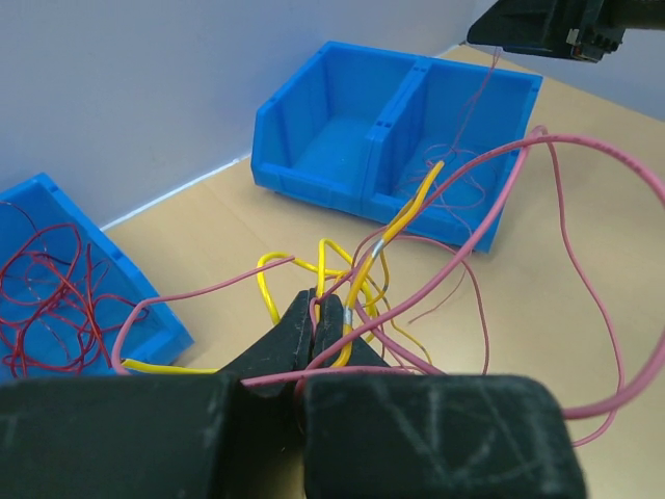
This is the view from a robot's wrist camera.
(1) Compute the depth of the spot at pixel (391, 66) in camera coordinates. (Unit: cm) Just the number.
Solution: 57.9
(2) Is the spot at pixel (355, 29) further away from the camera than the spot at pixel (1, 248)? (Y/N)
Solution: Y
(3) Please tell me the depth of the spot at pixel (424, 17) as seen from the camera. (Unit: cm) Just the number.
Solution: 72.0
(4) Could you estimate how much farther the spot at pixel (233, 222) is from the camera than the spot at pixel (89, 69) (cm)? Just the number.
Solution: 10.8
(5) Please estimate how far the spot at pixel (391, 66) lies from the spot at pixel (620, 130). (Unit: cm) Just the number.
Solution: 36.9
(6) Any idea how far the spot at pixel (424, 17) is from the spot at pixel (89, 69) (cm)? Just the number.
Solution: 56.1
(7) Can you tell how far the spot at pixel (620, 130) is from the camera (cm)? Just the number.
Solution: 61.8
